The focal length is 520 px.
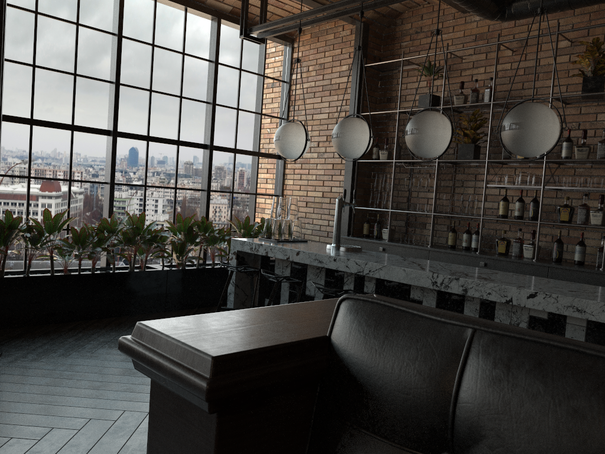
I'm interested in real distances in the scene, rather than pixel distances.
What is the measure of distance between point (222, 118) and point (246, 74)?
703 millimetres

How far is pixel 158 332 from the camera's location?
0.59 metres

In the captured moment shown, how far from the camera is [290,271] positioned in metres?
4.63

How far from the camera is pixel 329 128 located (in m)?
6.69

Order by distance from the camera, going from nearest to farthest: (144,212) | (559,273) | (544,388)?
(544,388) → (559,273) → (144,212)

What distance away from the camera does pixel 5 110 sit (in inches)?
194

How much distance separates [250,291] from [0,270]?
7.27 feet

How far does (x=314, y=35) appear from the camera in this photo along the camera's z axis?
22.7 ft

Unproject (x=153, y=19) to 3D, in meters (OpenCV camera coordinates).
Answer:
(-1.67, -2.32, 5.86)

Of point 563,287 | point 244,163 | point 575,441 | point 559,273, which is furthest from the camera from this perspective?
point 244,163

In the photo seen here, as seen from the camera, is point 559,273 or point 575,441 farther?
point 559,273

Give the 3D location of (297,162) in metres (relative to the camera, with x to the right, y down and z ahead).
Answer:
(-0.07, -0.87, 7.13)

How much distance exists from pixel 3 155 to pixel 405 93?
14.5 feet

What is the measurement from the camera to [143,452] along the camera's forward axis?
2.61 meters

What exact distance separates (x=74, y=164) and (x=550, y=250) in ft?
15.9

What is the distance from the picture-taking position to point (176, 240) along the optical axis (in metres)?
5.79

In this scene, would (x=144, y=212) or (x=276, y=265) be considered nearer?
(x=276, y=265)

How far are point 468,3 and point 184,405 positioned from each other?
15.6 ft

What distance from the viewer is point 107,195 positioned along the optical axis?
5634 millimetres

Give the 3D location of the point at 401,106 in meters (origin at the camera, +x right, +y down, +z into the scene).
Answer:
(1.21, -1.47, 6.39)

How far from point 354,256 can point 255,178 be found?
3.27m

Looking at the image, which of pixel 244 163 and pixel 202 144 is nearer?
pixel 202 144

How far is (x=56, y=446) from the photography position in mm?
2614
